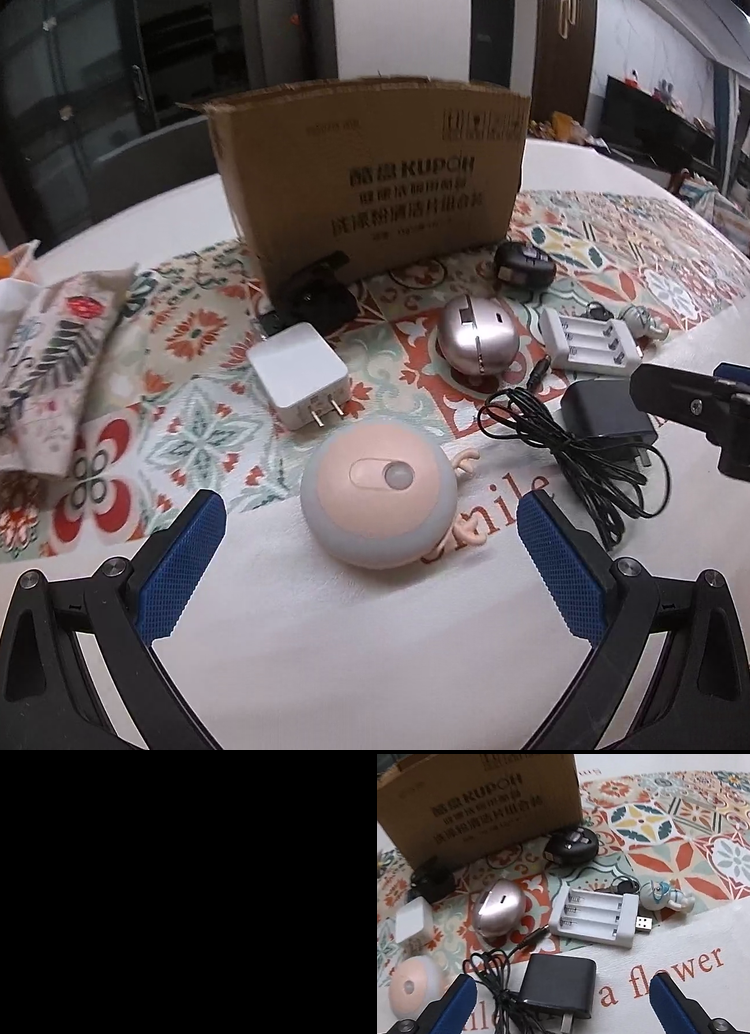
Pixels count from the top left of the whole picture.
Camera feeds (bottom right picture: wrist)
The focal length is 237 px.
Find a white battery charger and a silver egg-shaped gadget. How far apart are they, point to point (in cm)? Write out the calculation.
White battery charger: pixel (595, 917), depth: about 20.6 cm
Silver egg-shaped gadget: pixel (499, 913), depth: about 20.0 cm
Offset in the image plane: about 8.3 cm
Depth offset = 20.6 - 20.0 = 0.6 cm
Total distance = sqrt(offset in the image plane^2 + depth offset^2) = sqrt(8.3^2 + 0.6^2) = 8.3 cm
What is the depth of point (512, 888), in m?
0.214
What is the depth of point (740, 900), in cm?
19.3
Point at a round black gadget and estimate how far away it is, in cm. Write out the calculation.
Position in the image: (572, 846)
Edges: (543, 852), (599, 842)
Size in pixels = sqrt((599 - 543)^2 + (852 - 842)^2) = 57 px
Real size: about 5.9 cm
Depth = focal length * real size / size in pixels = 237 * 5.9 / 57 = 24.5 cm
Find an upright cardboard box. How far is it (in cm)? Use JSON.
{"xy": [478, 796], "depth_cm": 21.5}
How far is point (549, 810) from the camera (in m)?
0.257
